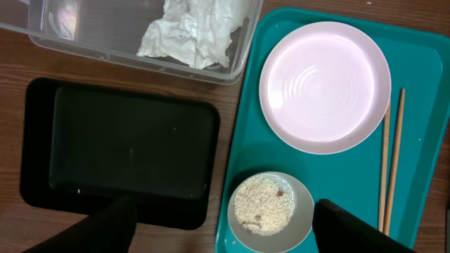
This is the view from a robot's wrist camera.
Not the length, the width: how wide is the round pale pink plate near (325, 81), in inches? 7.2 inches.
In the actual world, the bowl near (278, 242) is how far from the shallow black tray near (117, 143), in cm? 28.5 centimetres.
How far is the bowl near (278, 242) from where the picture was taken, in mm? 332 millimetres.
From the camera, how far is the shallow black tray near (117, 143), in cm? 35.2 centimetres.
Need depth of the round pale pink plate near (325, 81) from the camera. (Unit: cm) 33.4 centimetres.
